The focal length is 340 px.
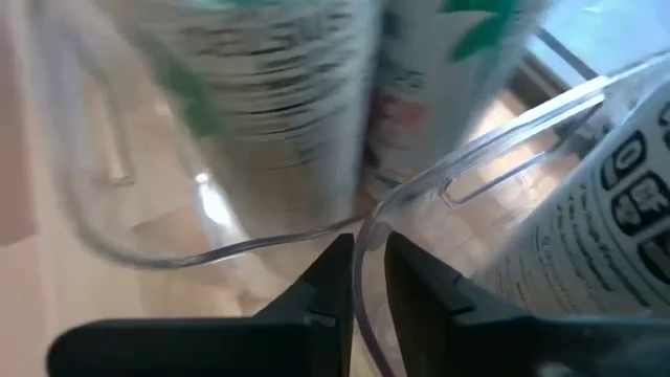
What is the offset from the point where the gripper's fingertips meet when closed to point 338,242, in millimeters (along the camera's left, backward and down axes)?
(11, 12, -3)

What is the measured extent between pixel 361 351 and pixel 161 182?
153 mm

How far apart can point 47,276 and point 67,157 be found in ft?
0.255

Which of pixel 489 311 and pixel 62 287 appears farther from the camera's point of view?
pixel 62 287

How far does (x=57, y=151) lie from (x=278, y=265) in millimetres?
165

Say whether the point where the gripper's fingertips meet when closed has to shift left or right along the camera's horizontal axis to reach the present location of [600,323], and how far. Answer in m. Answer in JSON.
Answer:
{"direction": "right", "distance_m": 0.016}

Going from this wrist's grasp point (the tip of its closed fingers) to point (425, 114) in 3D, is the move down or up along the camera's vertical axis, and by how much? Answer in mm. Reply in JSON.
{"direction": "up", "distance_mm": 47}

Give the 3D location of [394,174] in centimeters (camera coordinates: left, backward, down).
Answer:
(-2.7, -17.5, -0.7)

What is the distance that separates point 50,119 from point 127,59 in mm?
69

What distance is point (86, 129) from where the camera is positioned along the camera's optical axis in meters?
0.225

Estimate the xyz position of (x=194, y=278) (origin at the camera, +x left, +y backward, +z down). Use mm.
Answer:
(79, -182, 48)

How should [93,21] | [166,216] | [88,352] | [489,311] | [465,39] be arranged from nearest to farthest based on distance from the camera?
[88,352], [489,311], [465,39], [166,216], [93,21]

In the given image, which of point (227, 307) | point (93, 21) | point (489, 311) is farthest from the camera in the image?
point (93, 21)

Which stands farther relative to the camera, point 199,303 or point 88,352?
point 199,303

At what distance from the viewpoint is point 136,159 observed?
0.215 m

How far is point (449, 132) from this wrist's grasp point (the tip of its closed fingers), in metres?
0.067

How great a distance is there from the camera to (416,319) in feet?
0.243

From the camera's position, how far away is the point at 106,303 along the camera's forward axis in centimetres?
17.4

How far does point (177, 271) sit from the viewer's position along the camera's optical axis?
0.183 metres

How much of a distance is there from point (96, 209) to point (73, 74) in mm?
121

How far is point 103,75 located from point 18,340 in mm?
179

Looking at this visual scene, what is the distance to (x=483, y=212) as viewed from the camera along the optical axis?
20.3cm

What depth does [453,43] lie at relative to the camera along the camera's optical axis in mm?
103

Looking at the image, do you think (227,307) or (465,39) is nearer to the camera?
(465,39)

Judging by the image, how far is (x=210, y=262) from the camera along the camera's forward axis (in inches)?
7.32

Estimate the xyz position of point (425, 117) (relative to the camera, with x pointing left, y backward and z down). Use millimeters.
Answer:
(-33, -134, -28)

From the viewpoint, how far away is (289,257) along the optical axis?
0.620 feet
